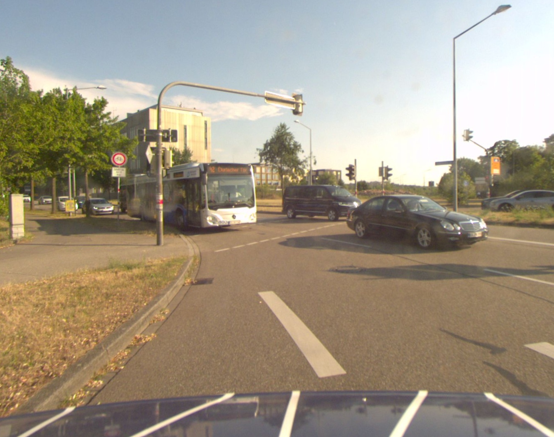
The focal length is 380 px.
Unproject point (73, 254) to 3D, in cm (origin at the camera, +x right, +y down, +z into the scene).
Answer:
(-575, 102, 1116)

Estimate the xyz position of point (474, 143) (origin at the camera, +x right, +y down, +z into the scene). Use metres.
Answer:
(15.59, -5.87, 28.32)

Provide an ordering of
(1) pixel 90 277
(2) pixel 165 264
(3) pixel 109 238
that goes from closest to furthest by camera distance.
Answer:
1. (1) pixel 90 277
2. (2) pixel 165 264
3. (3) pixel 109 238

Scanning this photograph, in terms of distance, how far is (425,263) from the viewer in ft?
28.6

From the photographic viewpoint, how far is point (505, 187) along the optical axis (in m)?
38.5

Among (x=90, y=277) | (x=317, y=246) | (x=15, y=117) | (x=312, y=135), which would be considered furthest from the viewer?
(x=312, y=135)

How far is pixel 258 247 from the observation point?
1196cm

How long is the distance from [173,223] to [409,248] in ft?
38.0

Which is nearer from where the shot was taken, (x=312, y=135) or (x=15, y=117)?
(x=15, y=117)

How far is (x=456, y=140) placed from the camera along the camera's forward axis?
1916 centimetres

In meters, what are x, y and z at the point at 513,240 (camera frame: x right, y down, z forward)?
(7.75, 0.70, 11.81)

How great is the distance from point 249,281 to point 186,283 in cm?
122

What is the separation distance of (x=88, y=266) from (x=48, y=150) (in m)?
15.3

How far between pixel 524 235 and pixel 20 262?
15.5m

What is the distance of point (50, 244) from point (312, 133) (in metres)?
36.2

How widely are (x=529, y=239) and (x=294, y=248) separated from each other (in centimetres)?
771

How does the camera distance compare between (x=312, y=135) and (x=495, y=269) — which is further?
(x=312, y=135)

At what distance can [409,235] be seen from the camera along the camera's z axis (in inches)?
416

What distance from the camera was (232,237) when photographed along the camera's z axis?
1512cm

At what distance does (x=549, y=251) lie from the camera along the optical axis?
9.64 meters

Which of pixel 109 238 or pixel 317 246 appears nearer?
pixel 317 246

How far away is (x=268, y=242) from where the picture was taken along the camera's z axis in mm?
13081

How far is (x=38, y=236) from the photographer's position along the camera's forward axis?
15640mm
